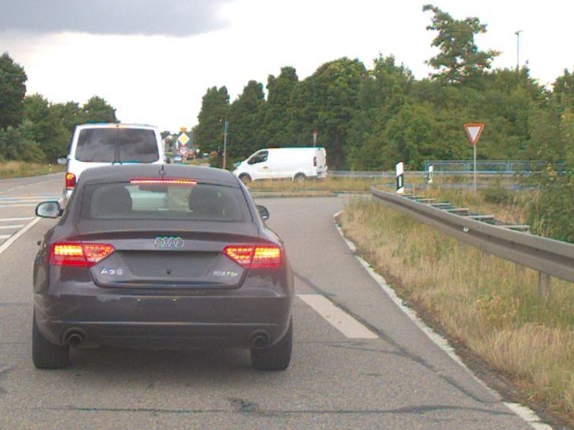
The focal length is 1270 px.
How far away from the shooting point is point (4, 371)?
28.6 feet

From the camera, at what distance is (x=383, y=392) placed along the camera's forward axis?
27.2ft

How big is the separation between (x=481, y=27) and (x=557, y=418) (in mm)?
70640

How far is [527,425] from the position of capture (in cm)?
732

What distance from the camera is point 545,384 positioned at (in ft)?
27.3

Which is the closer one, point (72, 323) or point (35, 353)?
point (72, 323)

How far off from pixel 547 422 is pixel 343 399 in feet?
4.13

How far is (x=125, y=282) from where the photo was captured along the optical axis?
26.2 feet

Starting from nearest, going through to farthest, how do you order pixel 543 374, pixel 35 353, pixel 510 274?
pixel 543 374 < pixel 35 353 < pixel 510 274

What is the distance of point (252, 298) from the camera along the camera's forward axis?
8073 millimetres

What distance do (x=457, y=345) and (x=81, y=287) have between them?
3629 mm

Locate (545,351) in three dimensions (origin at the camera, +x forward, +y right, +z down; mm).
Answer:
(9070, 1779, 898)

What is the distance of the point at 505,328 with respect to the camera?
33.2ft

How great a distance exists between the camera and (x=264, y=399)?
26.0 feet

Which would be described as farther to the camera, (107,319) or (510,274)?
(510,274)

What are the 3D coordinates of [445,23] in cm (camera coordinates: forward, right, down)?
(7583, 932, -1088)

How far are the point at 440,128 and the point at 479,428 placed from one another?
217ft

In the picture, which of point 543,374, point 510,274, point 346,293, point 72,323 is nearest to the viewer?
point 72,323

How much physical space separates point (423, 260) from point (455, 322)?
4.47m

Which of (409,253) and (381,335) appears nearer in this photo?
(381,335)

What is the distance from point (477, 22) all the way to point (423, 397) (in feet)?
234

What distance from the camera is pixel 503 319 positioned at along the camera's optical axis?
10.3m

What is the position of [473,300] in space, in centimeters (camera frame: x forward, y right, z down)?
(1176, 168, 73)
